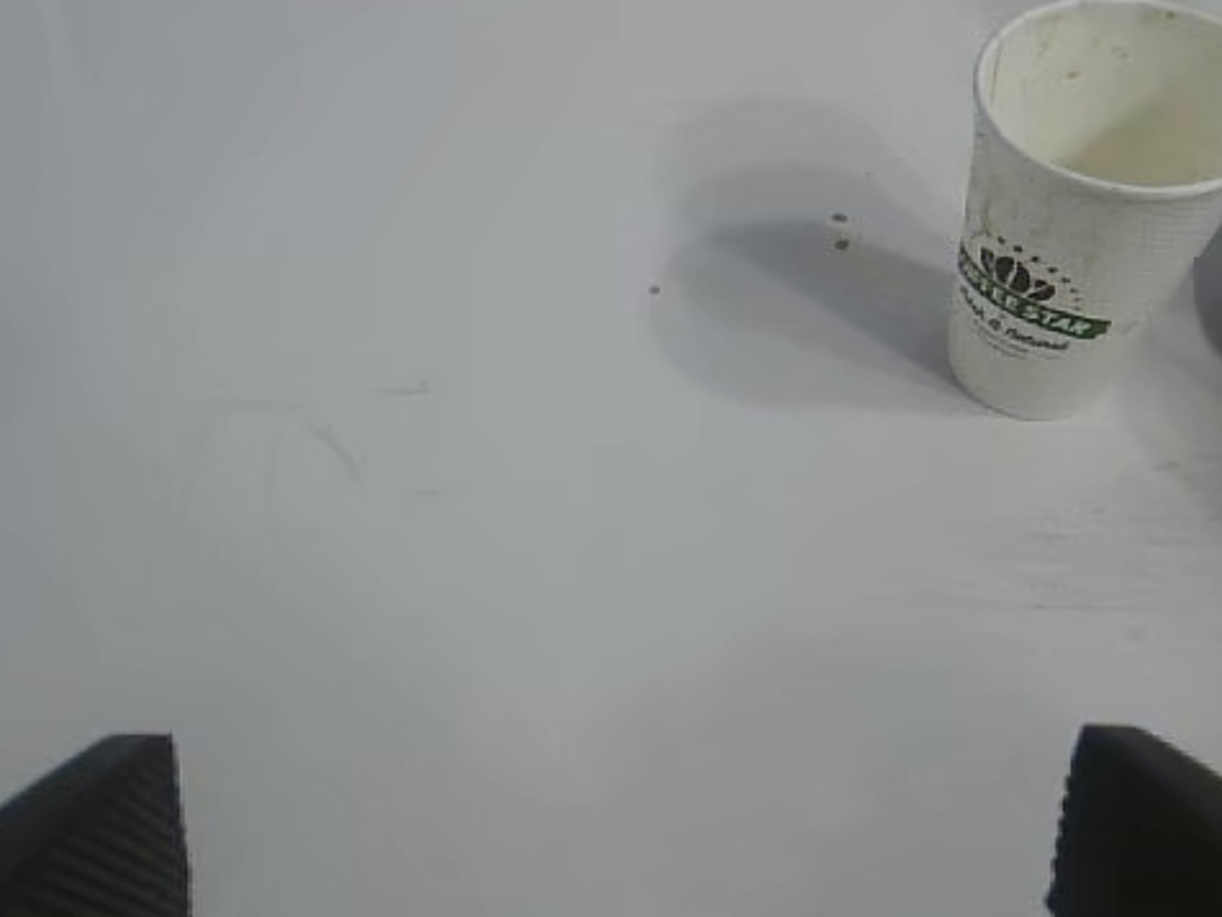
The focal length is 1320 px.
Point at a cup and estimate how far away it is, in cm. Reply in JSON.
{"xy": [1128, 114], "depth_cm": 40.8}
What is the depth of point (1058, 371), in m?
0.422
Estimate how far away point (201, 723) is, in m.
0.386
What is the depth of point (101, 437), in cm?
44.3
